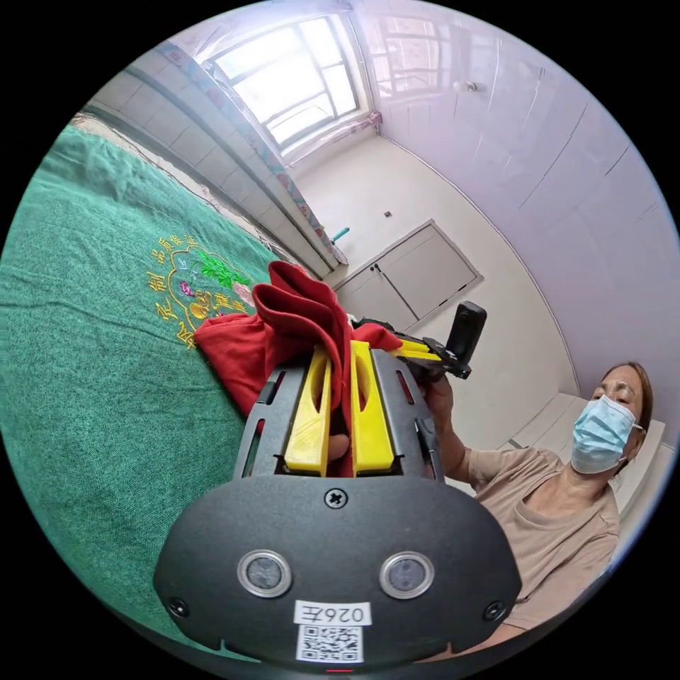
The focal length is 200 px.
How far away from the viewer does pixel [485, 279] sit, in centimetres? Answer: 230.6 centimetres.
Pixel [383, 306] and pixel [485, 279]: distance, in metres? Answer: 1.569 metres.
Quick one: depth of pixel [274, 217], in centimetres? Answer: 139.5 centimetres.
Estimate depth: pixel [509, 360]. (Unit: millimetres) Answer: 2205 millimetres.
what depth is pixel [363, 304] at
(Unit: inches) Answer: 105.6 inches.
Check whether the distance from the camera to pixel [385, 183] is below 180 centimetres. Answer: No.
